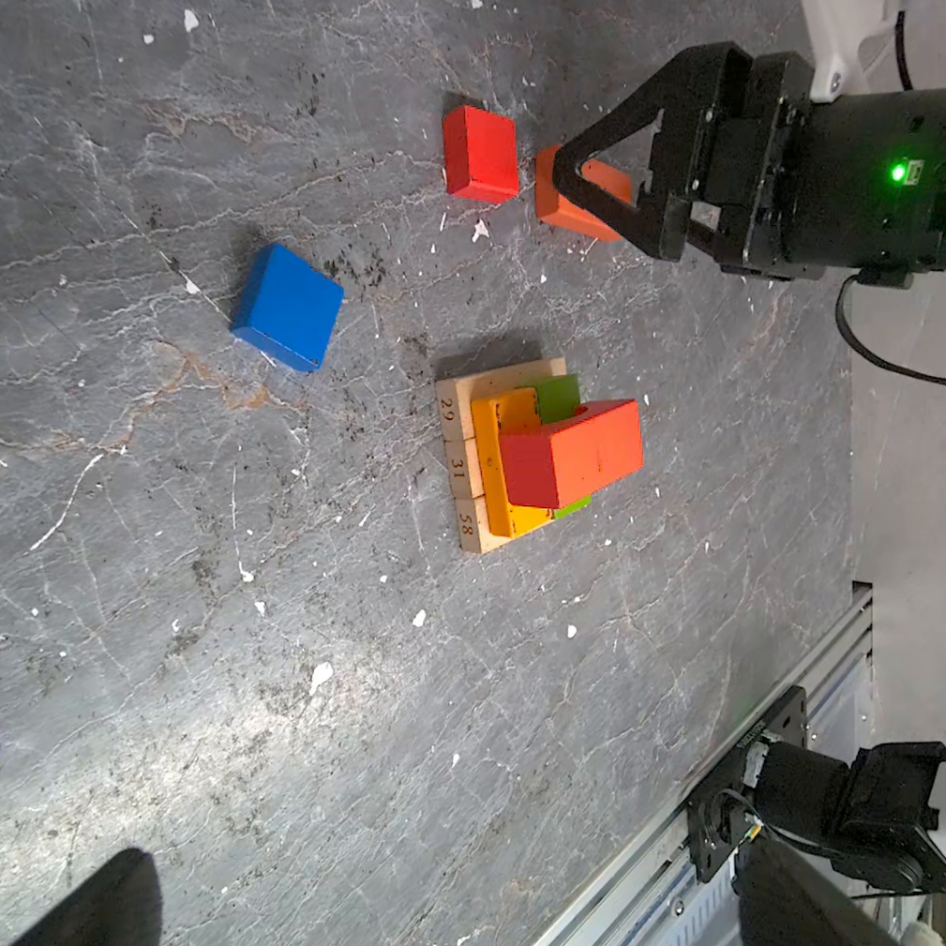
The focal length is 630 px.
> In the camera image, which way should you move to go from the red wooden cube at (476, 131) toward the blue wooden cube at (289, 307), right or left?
Left
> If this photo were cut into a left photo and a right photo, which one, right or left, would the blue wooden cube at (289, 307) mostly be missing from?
Right
